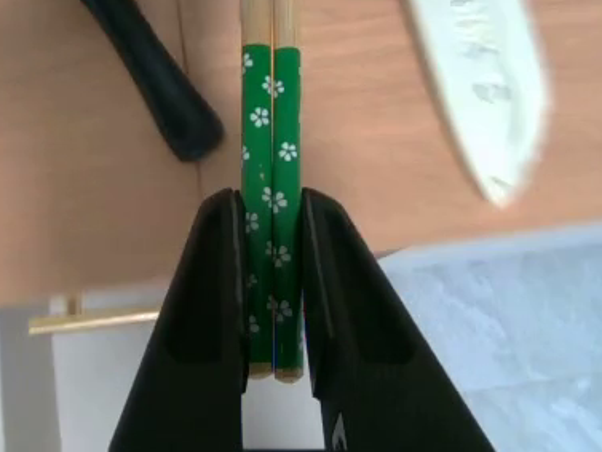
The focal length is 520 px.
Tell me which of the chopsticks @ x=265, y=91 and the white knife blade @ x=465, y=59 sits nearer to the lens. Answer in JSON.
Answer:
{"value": "chopsticks"}
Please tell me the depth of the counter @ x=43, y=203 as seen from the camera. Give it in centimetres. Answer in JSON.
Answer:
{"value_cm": 19.0}
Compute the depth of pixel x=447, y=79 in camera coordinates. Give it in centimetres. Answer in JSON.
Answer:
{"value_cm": 21.3}
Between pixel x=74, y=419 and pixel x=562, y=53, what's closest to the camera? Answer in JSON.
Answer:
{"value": "pixel x=562, y=53"}
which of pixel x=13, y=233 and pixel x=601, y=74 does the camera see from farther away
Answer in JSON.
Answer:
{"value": "pixel x=601, y=74"}
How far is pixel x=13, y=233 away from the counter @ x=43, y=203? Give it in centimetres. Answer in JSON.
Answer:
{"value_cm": 1.6}
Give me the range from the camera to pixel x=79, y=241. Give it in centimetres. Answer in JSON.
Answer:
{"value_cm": 18.9}
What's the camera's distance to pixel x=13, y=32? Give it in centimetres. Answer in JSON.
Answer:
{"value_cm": 20.3}
